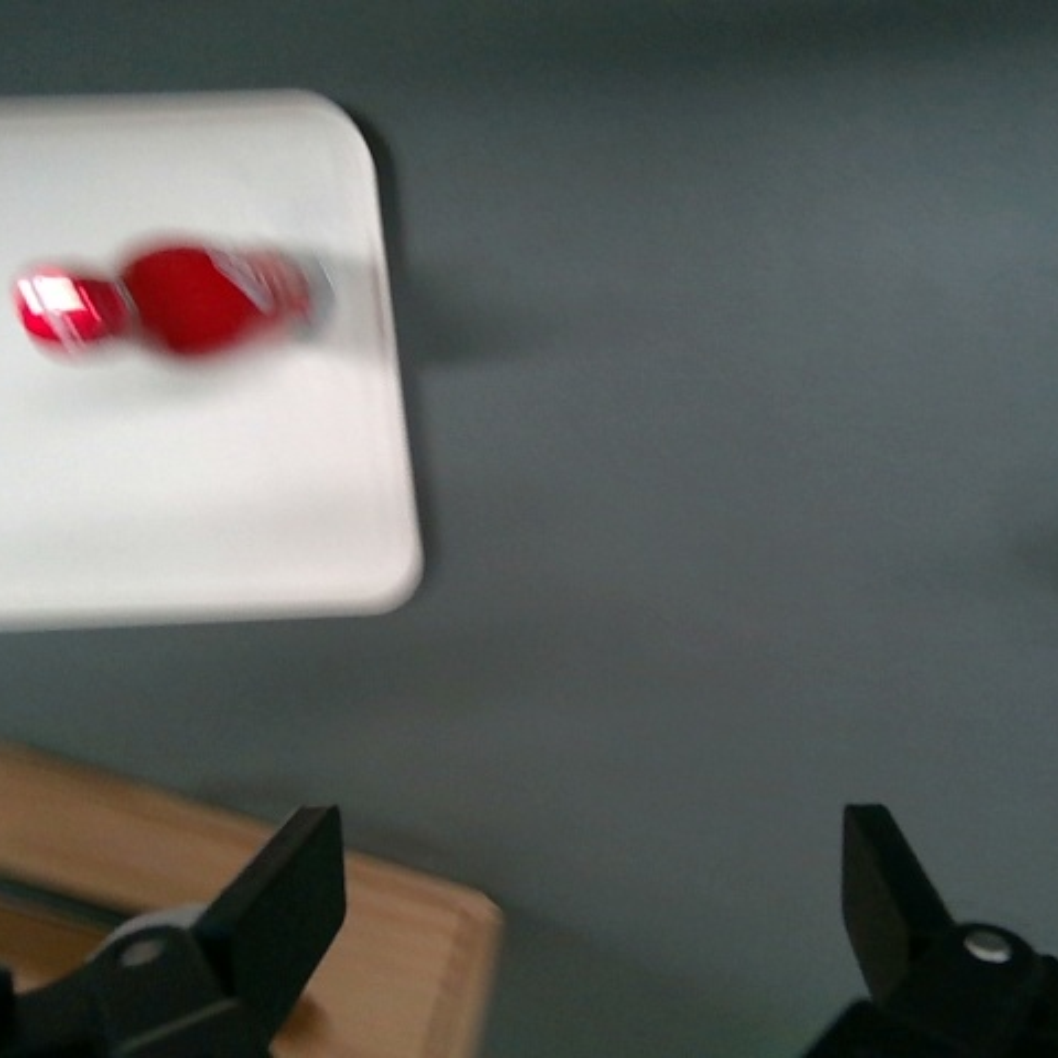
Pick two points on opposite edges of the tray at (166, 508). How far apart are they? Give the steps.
Physical size ≈ 28.1 cm
Edges: (161, 97), (172, 622)
Size in the image = √((172 − 161)² + (622 − 97)²) = 525 px
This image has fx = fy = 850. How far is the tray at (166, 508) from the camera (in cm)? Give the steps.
Distance from the camera = focal length × physical size ÷ size in the image = 850 × 28.1 ÷ 525 = 45.5 cm
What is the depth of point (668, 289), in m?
0.447
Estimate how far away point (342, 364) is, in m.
0.451
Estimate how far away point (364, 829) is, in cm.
54.3
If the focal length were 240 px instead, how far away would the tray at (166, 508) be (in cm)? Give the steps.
Distance from the camera = focal length × physical size ÷ size in the image = 240 × 28.1 ÷ 525 = 12.8 cm
